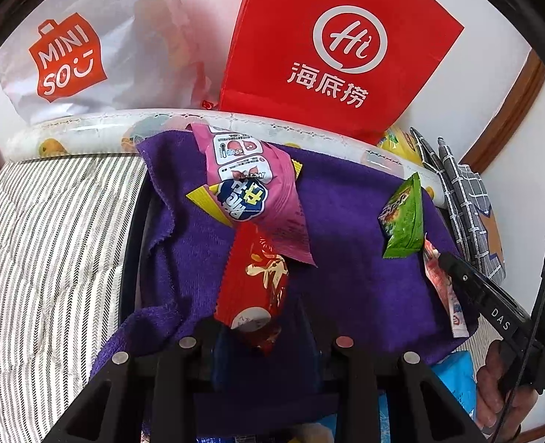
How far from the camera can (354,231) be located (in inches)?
8.44

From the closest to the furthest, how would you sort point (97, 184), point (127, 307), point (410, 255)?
point (127, 307) → point (97, 184) → point (410, 255)

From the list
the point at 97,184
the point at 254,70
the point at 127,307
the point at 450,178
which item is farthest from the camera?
the point at 450,178

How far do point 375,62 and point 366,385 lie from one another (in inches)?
11.10

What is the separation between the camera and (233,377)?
109 mm

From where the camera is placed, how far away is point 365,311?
166 mm

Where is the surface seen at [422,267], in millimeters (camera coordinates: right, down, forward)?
(176, 50, 220)

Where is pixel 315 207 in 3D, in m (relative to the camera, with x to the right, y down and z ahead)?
(0.041, -0.014, 0.214)

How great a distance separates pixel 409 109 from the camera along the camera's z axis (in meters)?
0.37

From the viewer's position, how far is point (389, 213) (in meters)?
0.22

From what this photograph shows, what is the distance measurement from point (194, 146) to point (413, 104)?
444 millimetres

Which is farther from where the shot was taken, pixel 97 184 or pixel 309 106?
pixel 309 106

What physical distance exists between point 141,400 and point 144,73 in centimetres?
23.8

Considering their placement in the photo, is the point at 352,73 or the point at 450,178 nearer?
the point at 352,73

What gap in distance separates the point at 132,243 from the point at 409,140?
1.473 ft

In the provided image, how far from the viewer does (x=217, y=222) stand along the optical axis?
17.0cm

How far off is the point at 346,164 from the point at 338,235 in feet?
0.26

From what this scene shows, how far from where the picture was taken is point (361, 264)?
194 mm

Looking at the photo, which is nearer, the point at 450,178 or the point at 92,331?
the point at 92,331

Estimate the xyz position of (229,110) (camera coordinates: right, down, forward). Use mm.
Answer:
(-49, -130, 240)

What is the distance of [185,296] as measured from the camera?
0.13 m

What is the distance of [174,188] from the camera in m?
0.16
